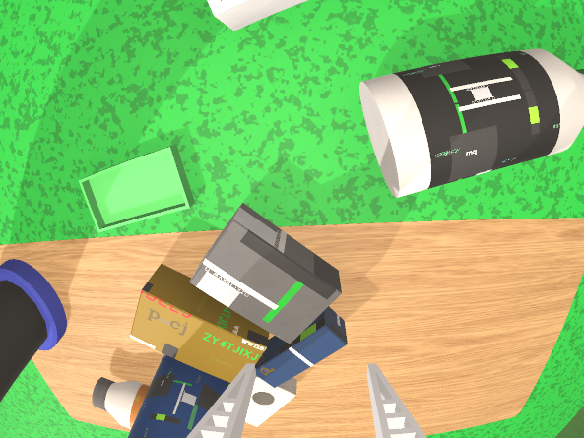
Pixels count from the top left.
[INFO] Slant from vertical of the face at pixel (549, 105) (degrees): 84 degrees
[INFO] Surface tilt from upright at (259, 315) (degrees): 90 degrees
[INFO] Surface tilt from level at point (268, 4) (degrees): 90 degrees
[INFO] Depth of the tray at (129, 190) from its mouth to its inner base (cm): 0.8 cm
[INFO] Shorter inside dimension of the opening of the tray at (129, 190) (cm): 3.4 cm
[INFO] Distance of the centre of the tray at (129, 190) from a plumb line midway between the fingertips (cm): 12.5 cm
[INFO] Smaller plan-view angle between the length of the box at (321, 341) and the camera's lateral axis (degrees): 43 degrees
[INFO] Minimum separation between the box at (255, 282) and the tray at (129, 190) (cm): 2.4 cm
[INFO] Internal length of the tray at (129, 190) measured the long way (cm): 6.8 cm
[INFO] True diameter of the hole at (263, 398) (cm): 1.8 cm
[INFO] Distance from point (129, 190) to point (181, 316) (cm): 8.6 cm
